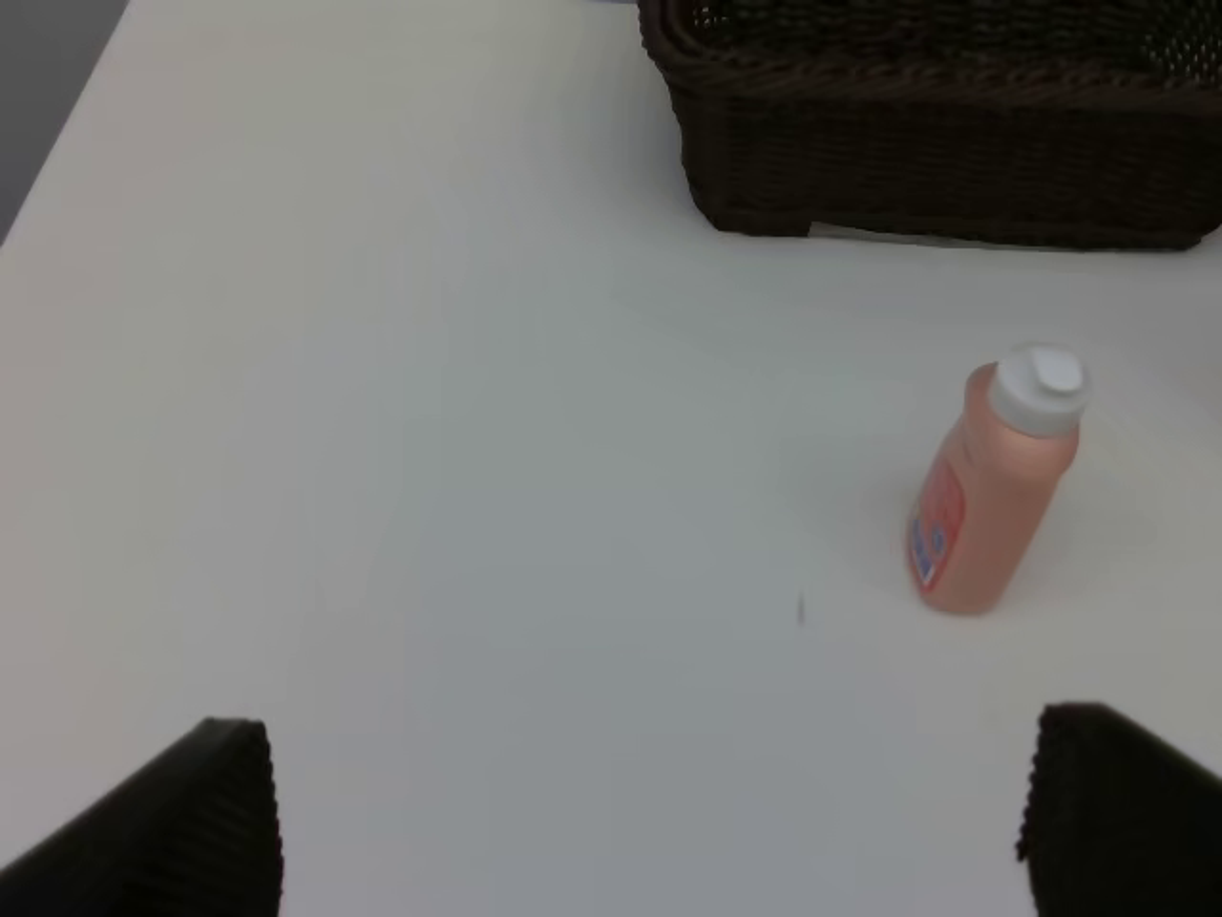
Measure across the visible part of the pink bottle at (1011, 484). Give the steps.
Real span ≈ 3.9 cm
Endpoints: (938, 453), (1052, 502)
Span in pixels = √((1052 − 938)² + (502 − 453)²) = 124 px
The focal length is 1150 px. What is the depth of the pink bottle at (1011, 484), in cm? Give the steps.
Depth = focal length × real span / span in pixels = 1150 × 3.9 / 124 = 36.2 cm
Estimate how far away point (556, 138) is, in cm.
57.6
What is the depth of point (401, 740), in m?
0.38
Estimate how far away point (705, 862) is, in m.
0.36
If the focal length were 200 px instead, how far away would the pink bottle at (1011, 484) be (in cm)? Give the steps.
Depth = focal length × real span / span in pixels = 200 × 3.9 / 124 = 6.3 cm
